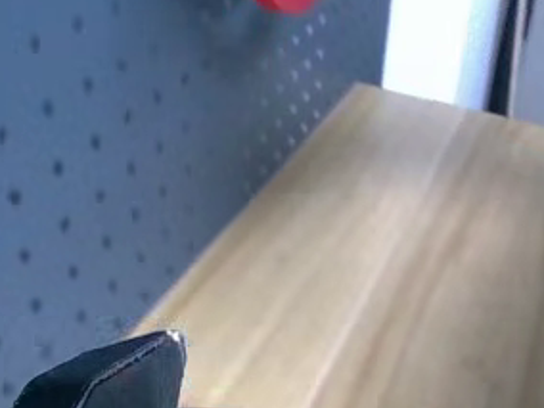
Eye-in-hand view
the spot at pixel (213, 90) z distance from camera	40.5 centimeters
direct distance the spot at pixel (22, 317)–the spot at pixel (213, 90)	16.1 centimeters
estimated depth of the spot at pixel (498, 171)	53.1 centimeters
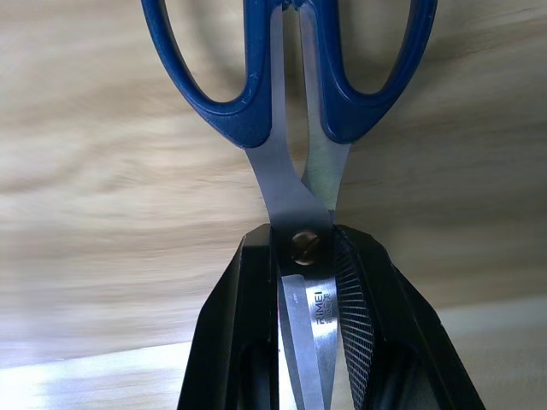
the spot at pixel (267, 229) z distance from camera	9.2 centimeters
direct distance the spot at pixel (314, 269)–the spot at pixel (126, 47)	10.3 centimeters
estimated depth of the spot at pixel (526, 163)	11.1 centimeters
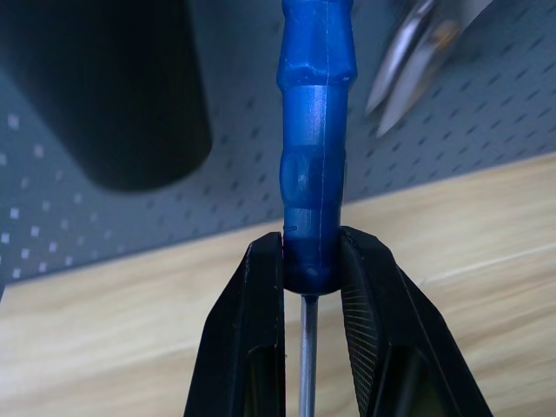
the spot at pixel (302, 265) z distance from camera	9.5 centimeters
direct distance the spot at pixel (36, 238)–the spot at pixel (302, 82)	29.8 centimeters
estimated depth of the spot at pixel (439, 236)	30.9 centimeters
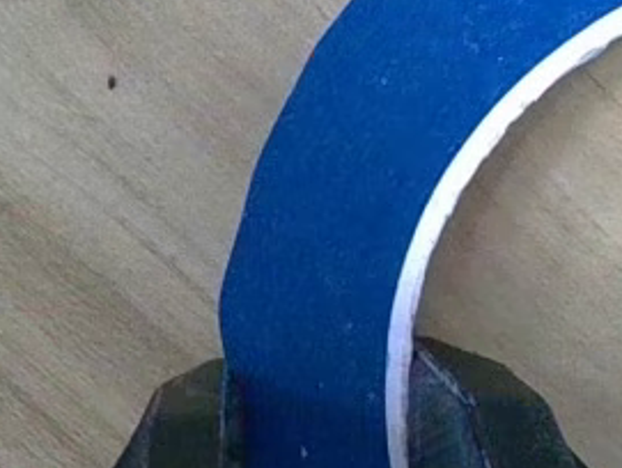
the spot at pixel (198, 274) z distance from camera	10.8 centimeters
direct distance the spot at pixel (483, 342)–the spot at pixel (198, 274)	3.4 centimeters
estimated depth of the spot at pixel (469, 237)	10.6 centimeters
